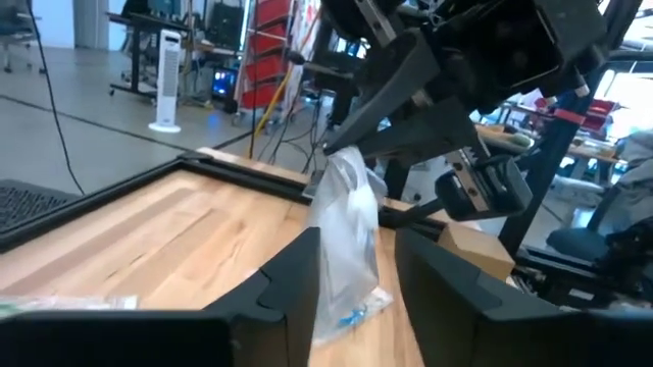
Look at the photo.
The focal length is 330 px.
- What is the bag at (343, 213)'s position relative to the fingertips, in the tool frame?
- left 5 mm, up 3 mm, forward 17 mm
